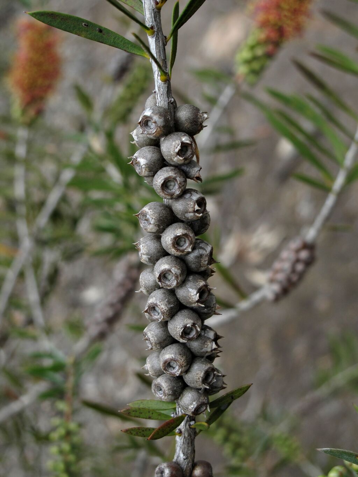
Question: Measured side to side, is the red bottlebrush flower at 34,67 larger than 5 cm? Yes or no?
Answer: No

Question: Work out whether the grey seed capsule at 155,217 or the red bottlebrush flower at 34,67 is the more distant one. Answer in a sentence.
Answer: Looking at the grey seed capsule at 155,217 and the red bottlebrush flower at 34,67, the one further back is the red bottlebrush flower.

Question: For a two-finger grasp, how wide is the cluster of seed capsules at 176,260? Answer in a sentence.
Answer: The width across the cluster of seed capsules at 176,260 works out to 1.2 cm.

